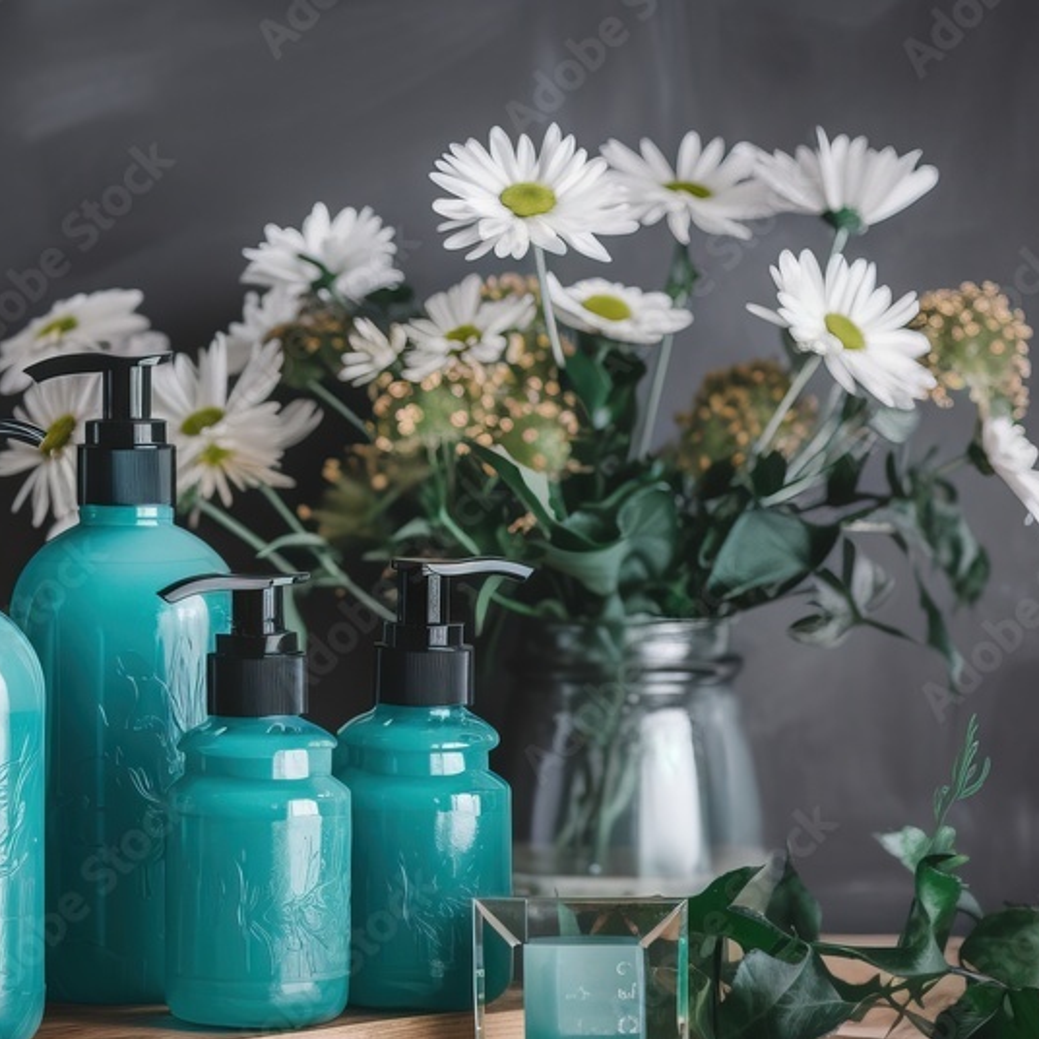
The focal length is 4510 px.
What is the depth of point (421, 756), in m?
1.490
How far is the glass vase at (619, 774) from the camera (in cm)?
161.3
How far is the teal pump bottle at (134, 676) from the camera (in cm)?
150.0
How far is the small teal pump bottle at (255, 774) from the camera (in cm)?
144.9
